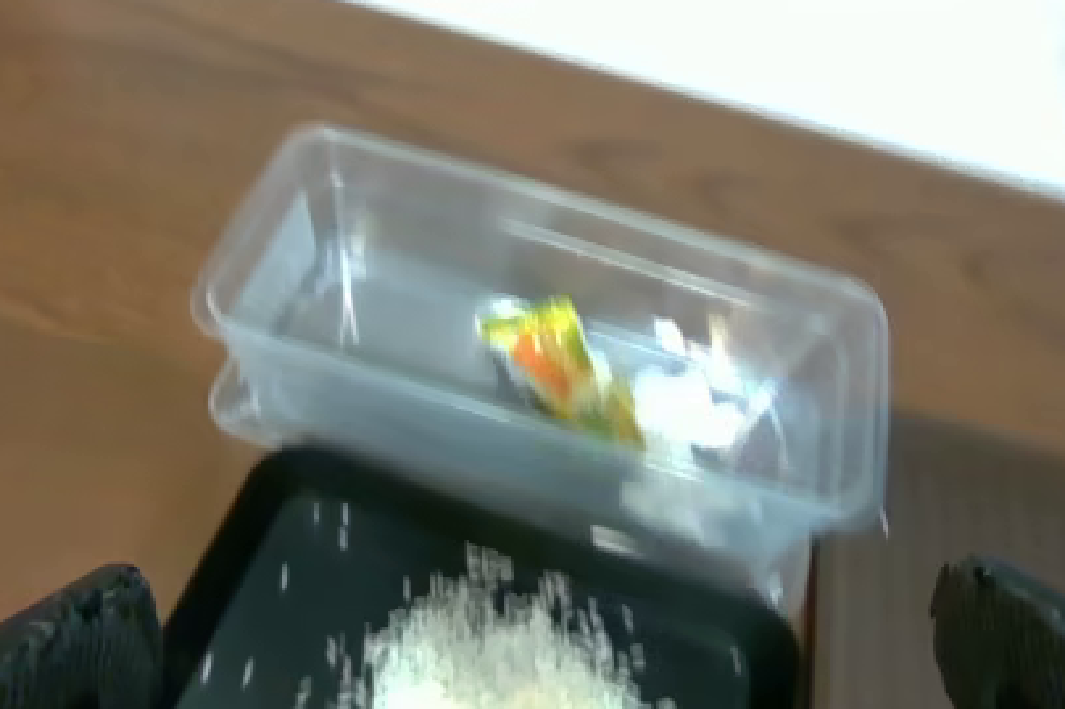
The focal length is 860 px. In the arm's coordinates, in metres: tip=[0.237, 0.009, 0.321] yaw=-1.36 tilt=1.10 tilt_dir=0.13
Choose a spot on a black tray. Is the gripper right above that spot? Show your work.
Black tray: at (720, 647)
Spot straight below the gripper: below the image
Gap right in the image ≈ 0.147 m
Gap up in the image ≈ 0.086 m
Image right, in the arm's axes = (cos(yaw), sin(yaw)) = (cos(-1.36), sin(-1.36)) = (0.209, -0.978)
Image up, in the arm's axes = (-sin(yaw), cos(yaw)) = (0.978, 0.209)
Move = gap right * image right + gap up * image up = 0.147 * (0.209, -0.978) + 0.086 * (0.978, 0.209) = (0.115, -0.126) m
Goal = tip + move = (0.237, 0.009) + (0.115, -0.126) = (0.352, -0.117) m
Distance to move = sqrt(0.115^2 + (-0.126)^2) = 0.171 m
Lined up (within 0.02 m)? 0.171 >= 0.02, so no
